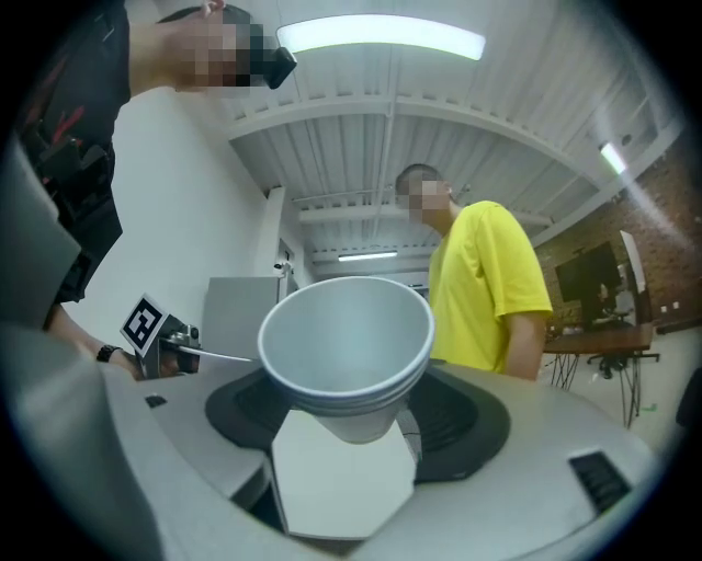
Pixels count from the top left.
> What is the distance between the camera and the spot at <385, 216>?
Approx. 2.41m.
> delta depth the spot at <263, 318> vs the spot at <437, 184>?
Approx. 0.37m.
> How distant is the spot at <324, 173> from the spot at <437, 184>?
Approx. 1.73m.
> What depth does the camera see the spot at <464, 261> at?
Approx. 0.39m.
